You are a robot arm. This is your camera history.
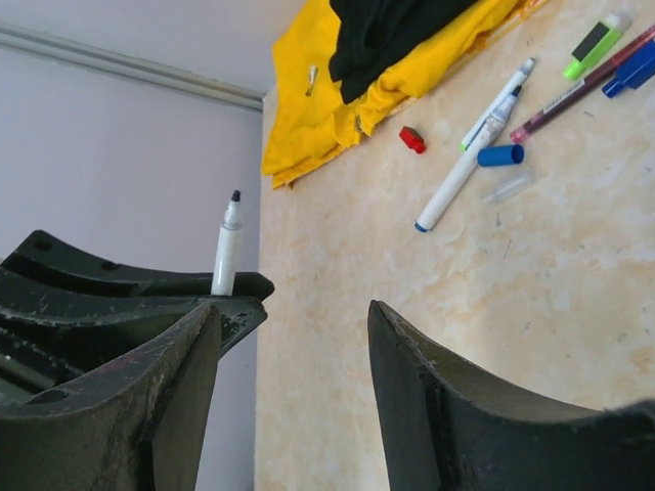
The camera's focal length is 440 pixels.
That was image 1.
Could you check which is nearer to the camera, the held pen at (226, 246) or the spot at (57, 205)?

Going with the held pen at (226, 246).

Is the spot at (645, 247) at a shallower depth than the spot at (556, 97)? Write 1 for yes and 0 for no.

1

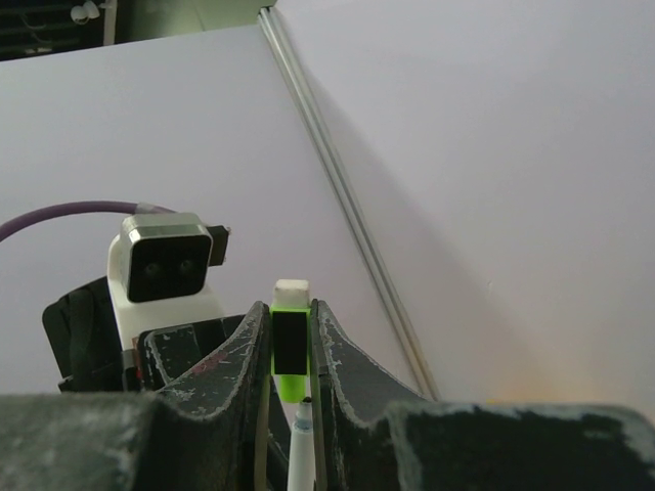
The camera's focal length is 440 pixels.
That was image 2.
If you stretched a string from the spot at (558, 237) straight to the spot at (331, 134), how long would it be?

They're about 51.8cm apart.

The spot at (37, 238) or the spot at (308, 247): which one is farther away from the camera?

My answer is the spot at (308, 247).

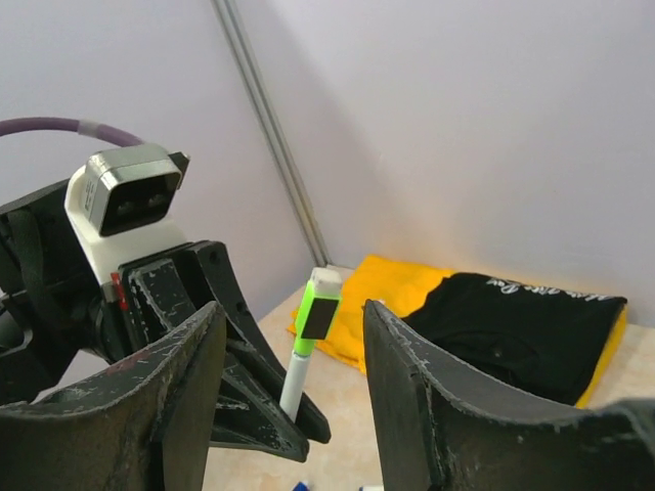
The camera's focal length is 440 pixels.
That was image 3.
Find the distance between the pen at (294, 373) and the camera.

Approximately 20.1cm.

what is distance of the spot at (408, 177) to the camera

I'd say 79.2cm.

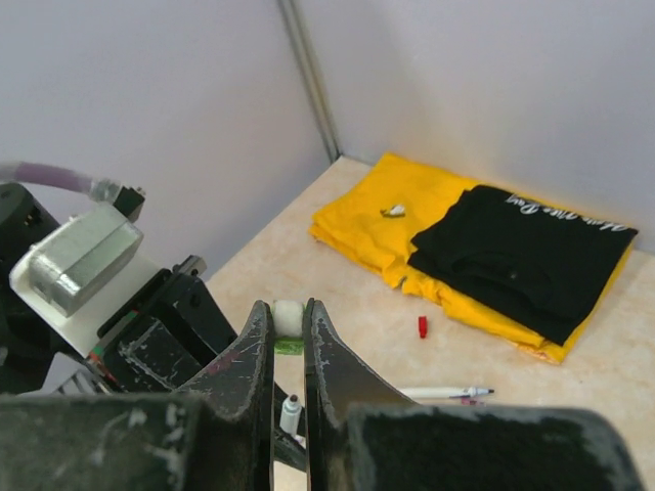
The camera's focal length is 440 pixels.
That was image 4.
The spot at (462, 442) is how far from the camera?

It's roughly 3.3cm from the lens.

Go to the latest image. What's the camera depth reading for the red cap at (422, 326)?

It's 68.5cm away.

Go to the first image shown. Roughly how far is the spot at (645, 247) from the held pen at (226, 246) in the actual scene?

It's about 22.9cm.

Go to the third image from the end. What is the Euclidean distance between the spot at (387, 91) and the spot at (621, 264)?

About 45.6cm, straight-line.

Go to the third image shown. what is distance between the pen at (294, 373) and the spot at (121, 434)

Best guess: 14.4cm.

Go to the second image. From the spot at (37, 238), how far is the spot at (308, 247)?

They're about 48.8cm apart.

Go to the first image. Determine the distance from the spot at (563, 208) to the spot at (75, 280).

Roughly 29.1cm in a straight line.

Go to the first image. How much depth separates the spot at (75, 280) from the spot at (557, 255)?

Close to 9.5cm.

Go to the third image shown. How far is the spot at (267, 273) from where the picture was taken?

The camera is 100.2cm from the spot at (267, 273).

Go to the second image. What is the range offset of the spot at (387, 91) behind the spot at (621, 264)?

About 22.6cm.

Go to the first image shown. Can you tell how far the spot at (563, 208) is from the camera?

About 29.6cm.

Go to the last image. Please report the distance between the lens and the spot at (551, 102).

Its depth is about 65.0cm.

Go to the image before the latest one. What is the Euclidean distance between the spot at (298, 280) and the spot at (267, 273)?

Best guess: 9.3cm.

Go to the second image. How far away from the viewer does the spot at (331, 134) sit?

About 96.8cm from the camera.

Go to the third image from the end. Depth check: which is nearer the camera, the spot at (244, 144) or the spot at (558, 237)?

The spot at (558, 237) is nearer.

